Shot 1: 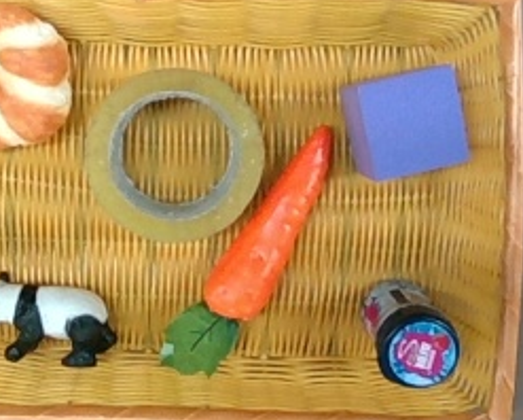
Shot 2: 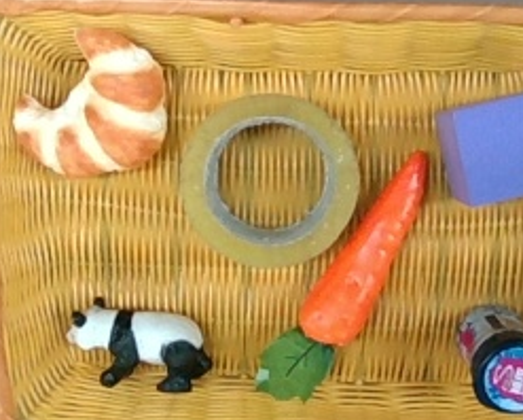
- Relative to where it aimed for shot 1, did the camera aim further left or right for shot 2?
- Left.
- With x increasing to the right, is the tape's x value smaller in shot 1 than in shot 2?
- Yes.
